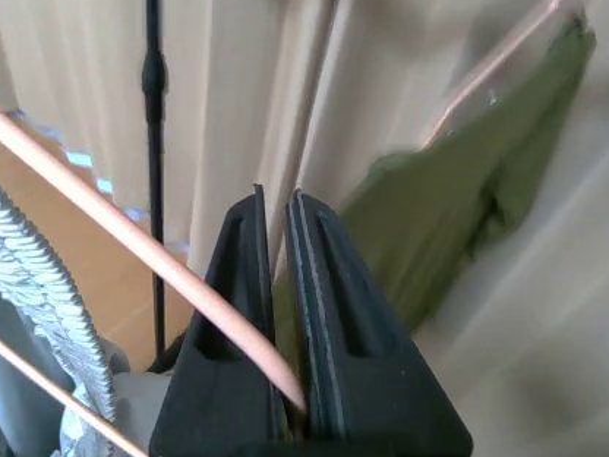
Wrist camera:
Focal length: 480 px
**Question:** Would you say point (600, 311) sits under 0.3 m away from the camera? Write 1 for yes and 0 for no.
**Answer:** 0

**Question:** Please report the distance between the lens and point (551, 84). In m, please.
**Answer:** roughly 0.474 m

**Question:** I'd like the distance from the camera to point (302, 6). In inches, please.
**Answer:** roughly 23.1 in

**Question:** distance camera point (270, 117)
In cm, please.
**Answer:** roughly 73.9 cm

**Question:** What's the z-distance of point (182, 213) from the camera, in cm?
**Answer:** roughly 105.7 cm

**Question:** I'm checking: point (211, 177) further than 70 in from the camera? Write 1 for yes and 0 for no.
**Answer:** 0

